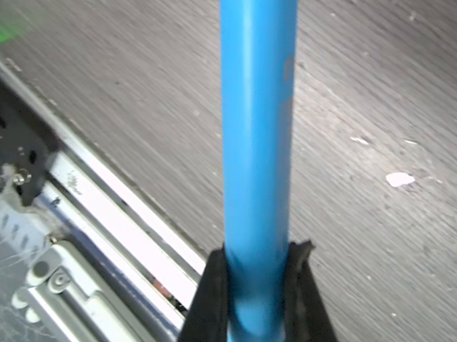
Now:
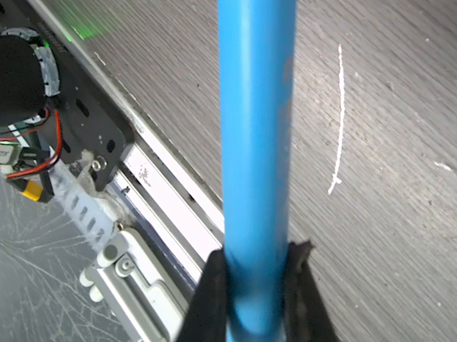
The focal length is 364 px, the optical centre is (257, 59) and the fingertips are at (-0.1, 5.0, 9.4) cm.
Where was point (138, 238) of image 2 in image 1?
[72, 250]
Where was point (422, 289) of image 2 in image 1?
[352, 265]
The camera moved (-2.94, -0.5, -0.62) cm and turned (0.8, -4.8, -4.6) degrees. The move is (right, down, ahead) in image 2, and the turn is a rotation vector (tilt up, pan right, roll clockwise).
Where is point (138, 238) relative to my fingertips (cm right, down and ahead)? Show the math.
Match in image 1: (72, 250)
Lens distortion: small
With the camera's turn undone = (72, 250) rotated by (-0.8, 4.8, 4.6) degrees = (94, 235)
Parallax in x = 94 − 138 = -44 px
Pixels from centre = 94 − 257 = -163 px
Depth = (focal length × move right − pixels from centre × move ahead) / parallax = (364 × (-2.94) − (-163) × (-0.62)) / (-44) = (-1070.16 − 101.06) / (-44) = -1171.22 / (-44) = 26.6 cm
Right of the camera ≈ -8.6 cm
Down from the camera ≈ 12.3 cm
Offset = (right, down, depth) − fingertips = (-8.6, 12.3, 26.6) − (-0.1, 5.0, 9.4) = (-8.5, 7.3, 17.2) cm
Would closing now pinch that exact spot? no
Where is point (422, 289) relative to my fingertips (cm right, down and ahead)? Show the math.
Match in image 1: (352, 265)
Lens distortion: small
With the camera's turn undone = (352, 265) rotated by (-0.8, 4.8, 4.6) degrees = (368, 285)
Parallax in x = 368 − 422 = -54 px
Pixels from centre = 368 − 257 = 111 px
Depth = (focal length × move right − pixels from centre × move ahead) / parallax = (364 × (-2.94) − 111 × (-0.62)) / (-54) = (-1070.16 − (-68.82)) / (-54) = -1001.34 / (-54) = 18.5 cm
Right of the camera ≈ 8.5 cm
Down from the camera ≈ 11.0 cm
Offset = (right, down, depth) − fingertips = (8.5, 11.0, 18.5) − (-0.1, 5.0, 9.4) = (8.6, 6.0, 9.1) cm
Would closing now pinch that exact spot? no
